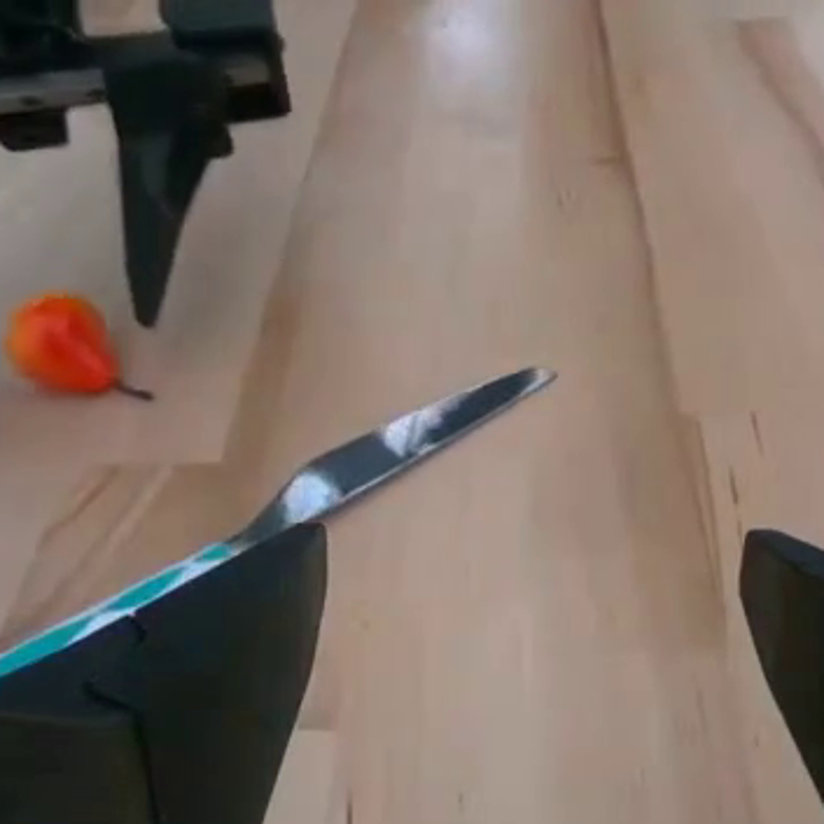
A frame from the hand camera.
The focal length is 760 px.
Are my finger tips less than 16 centimeters off from the knife at (381, 454)? Answer in JSON.

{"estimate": true}

What lateral offset separates the small orange fruit from the gripper's fingertips in cm? Answer in JSON. Count left as positive.

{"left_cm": 14.3}

How far is it, along the gripper's heading, from the fingertips to the small orange fruit in cm? Answer in JSON.

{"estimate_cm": 13.7}

